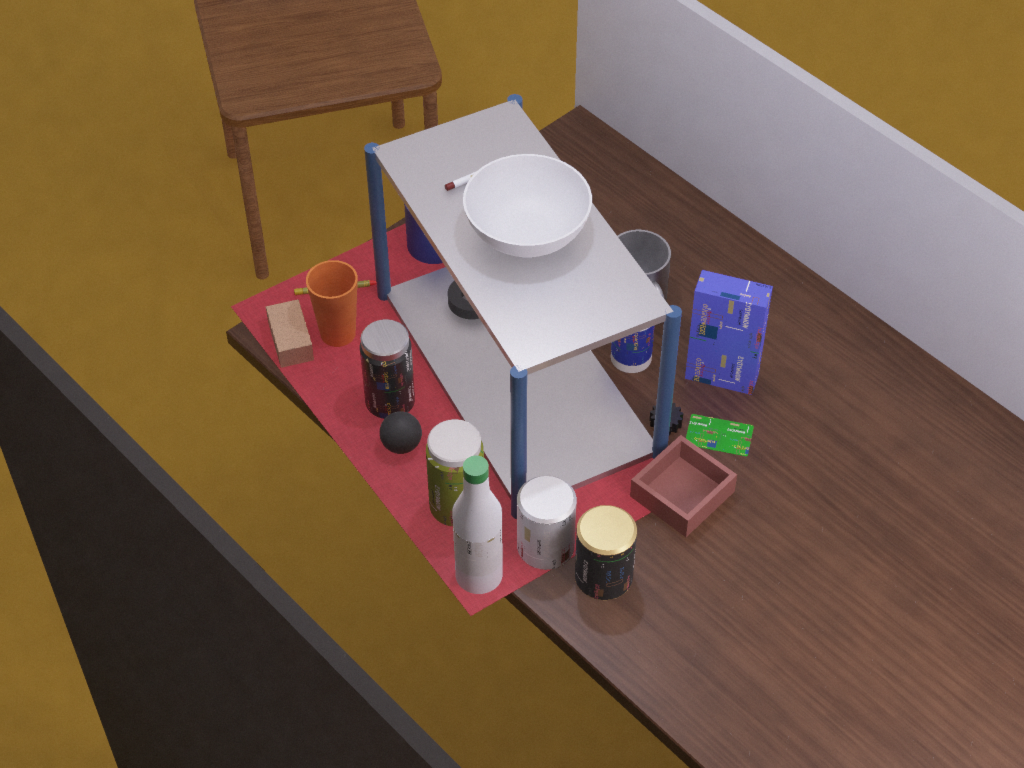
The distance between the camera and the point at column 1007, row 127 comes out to 13.5 feet.
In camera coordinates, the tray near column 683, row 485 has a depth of 7.8 feet.
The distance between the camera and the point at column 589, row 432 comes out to 8.0 feet.
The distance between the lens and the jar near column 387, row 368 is 7.8 feet.
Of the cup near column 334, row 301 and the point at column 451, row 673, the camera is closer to the cup near column 334, row 301.
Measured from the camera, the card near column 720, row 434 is 8.0 feet away.
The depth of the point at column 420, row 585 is 11.0 feet.
